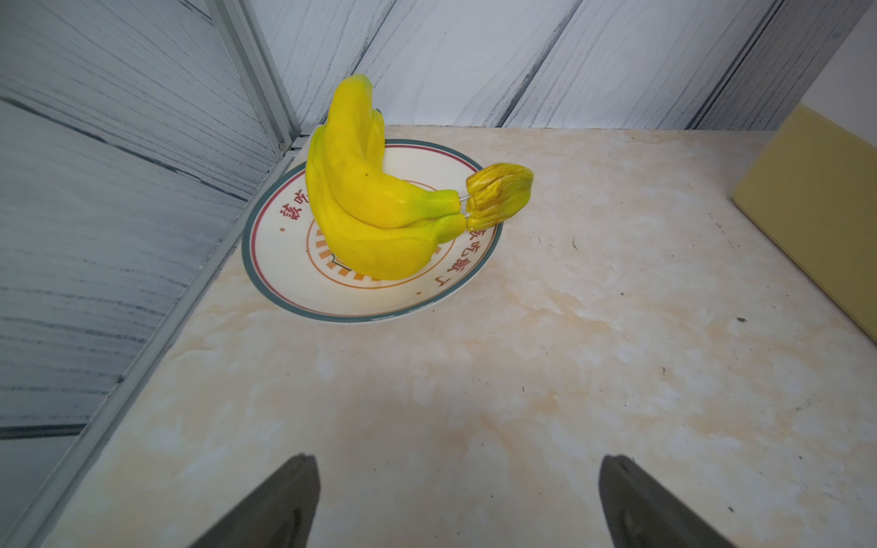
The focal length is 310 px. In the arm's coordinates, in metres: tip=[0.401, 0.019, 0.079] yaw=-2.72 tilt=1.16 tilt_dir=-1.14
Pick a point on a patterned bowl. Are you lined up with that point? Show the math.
Patterned bowl: at (297, 271)
Where the gripper would land if it went straight down: (450, 496)
Gap right in the image ≈ -0.109 m
Gap up in the image ≈ 0.127 m
Image right, in the arm's axes = (cos(yaw), sin(yaw)) = (cos(-2.72), sin(-2.72)) = (-0.912, -0.409)
Image up, in the arm's axes = (-sin(yaw), cos(yaw)) = (0.409, -0.912)
Move = gap right × image right + gap up × image up = -0.109 × (-0.912, -0.409) + 0.127 × (0.409, -0.912) = (0.151, -0.071) m
Goal = tip + move = (0.401, 0.019) + (0.151, -0.071) = (0.552, -0.052) m
Length of the move = √(0.151² + (-0.071)²) = 0.167 m
Lined up (within 0.02 m)? 0.167 ≥ 0.02, so no
